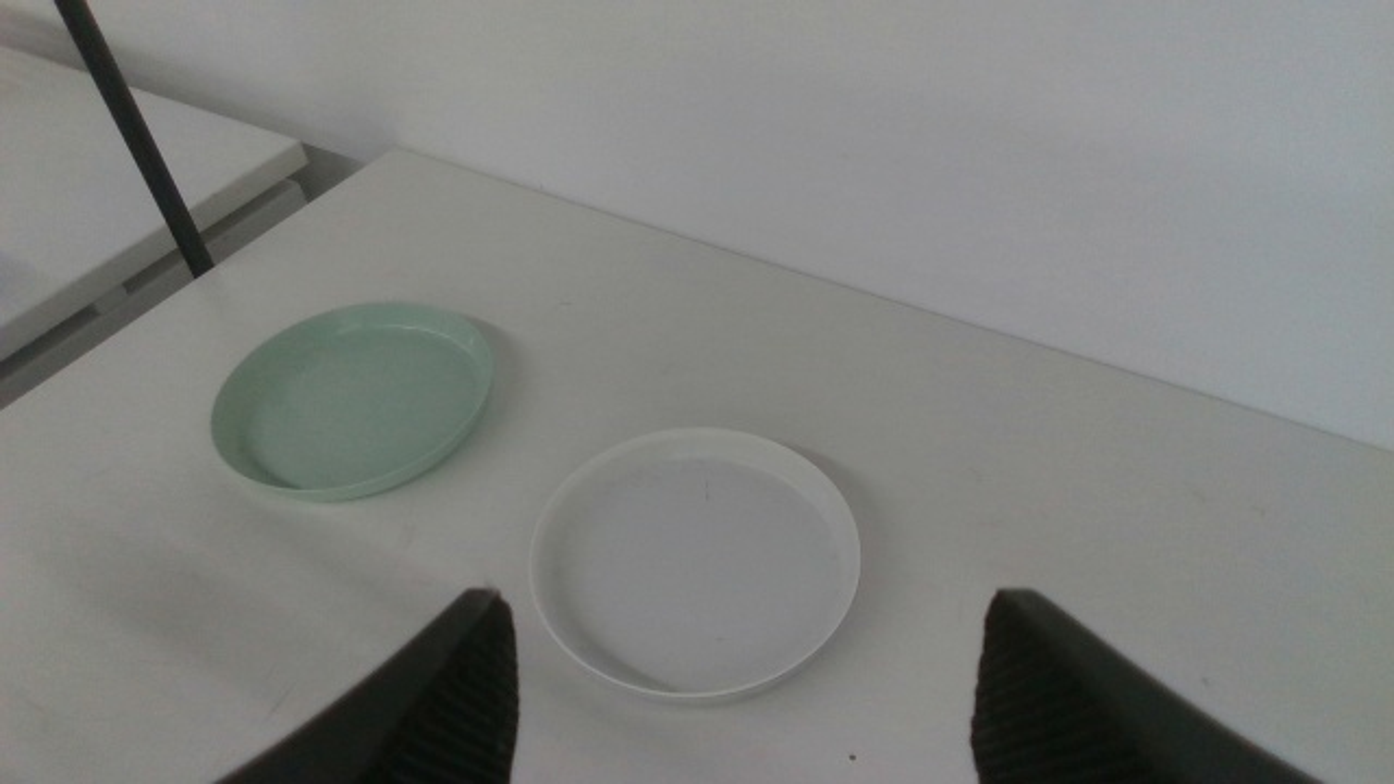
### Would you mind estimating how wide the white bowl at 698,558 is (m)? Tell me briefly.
I'd estimate 0.184 m.

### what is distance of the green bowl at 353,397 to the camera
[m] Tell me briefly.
Around 0.682 m.

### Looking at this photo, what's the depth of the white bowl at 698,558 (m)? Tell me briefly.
Depth: 0.561 m.

